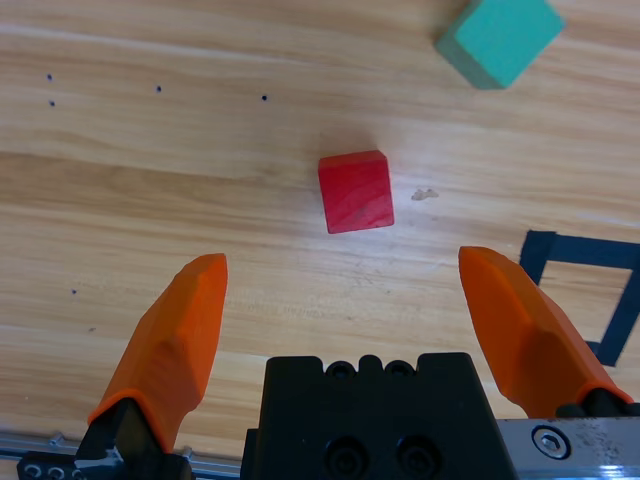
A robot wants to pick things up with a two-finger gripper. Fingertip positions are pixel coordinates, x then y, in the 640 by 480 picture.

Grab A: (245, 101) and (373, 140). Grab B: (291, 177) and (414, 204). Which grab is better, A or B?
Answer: B

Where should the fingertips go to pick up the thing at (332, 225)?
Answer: [[306, 194], [402, 179]]

